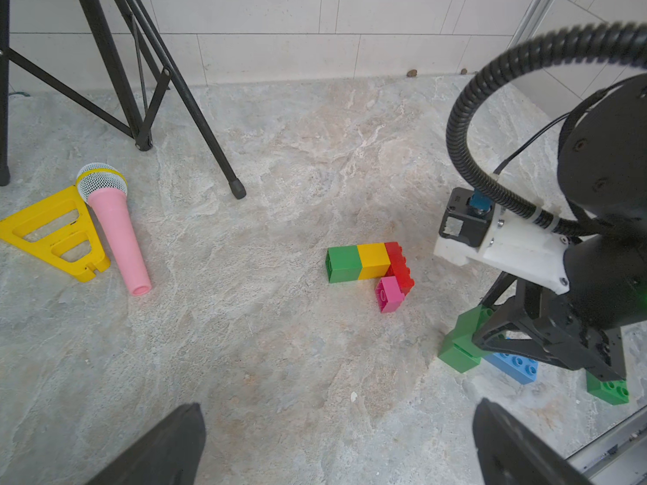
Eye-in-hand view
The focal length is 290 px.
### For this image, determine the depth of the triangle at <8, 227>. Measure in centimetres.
I'd estimate 35 centimetres.

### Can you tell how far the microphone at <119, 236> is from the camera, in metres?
Depth: 0.35 metres.

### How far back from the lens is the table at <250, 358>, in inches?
Looks like 12 inches.

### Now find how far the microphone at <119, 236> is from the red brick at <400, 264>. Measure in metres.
That's roughly 0.33 metres.

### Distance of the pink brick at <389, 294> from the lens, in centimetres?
It's 33 centimetres away.

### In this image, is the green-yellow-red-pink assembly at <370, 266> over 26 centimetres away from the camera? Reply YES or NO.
YES

